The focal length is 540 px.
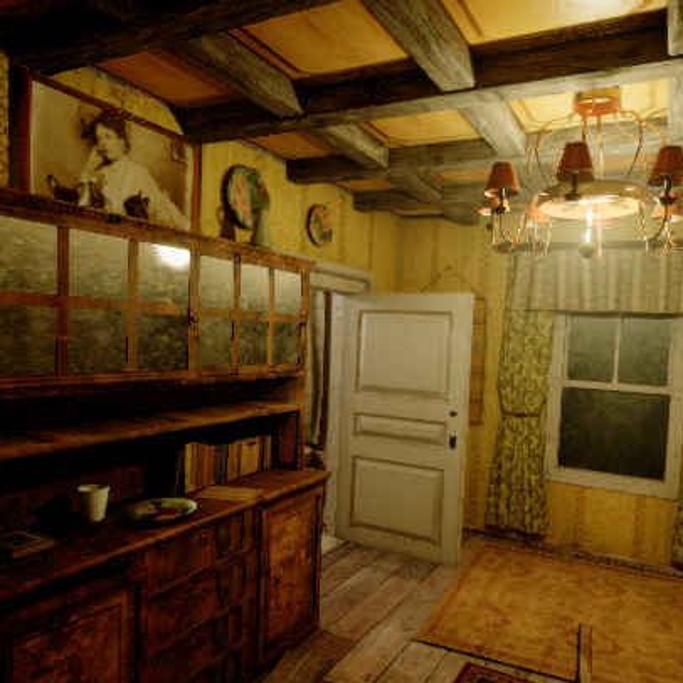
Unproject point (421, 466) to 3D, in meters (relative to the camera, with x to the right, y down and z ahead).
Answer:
(0.65, 0.99, 4.15)

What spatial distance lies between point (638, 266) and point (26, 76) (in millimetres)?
3866

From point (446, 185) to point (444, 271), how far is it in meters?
1.08

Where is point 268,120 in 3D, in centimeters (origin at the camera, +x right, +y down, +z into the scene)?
(-33, -107, 275)

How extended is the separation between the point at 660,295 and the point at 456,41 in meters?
2.81

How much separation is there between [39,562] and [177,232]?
1349 millimetres

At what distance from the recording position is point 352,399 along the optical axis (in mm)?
4491

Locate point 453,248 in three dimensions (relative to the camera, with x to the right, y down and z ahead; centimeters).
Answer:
(106, -86, 492)

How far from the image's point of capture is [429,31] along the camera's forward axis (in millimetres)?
1819

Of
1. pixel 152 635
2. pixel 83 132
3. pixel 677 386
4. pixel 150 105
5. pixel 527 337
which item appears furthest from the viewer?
pixel 527 337

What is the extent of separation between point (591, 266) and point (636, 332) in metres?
0.67

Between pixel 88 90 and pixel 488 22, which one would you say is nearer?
pixel 488 22

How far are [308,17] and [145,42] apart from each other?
594 mm

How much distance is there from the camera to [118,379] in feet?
7.25

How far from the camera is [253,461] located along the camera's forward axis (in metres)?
3.19

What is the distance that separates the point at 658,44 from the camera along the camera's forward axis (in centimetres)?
180

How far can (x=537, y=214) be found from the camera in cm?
274

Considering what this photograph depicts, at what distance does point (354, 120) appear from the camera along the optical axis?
2621 mm

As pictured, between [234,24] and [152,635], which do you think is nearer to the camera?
[234,24]

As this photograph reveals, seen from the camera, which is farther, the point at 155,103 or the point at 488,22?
the point at 155,103

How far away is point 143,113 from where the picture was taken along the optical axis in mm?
2861

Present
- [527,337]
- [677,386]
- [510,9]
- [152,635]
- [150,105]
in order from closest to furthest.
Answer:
[510,9], [152,635], [150,105], [677,386], [527,337]

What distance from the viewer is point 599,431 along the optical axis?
4.26 m
